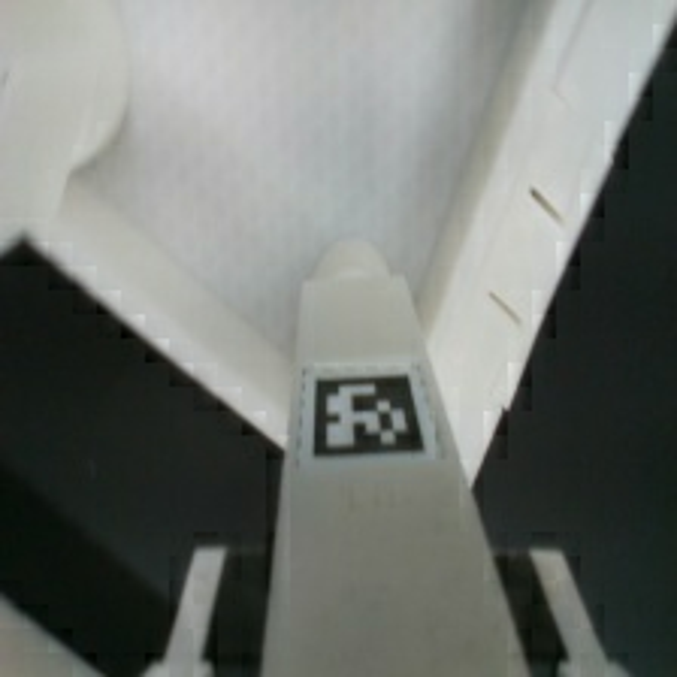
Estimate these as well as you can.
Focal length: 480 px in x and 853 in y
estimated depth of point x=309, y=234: 169 millimetres
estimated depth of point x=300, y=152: 164 millimetres
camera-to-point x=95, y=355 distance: 186 millimetres
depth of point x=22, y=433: 193 millimetres
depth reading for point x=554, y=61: 132 millimetres
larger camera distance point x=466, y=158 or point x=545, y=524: point x=545, y=524
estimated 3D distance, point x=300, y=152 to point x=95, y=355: 93 millimetres
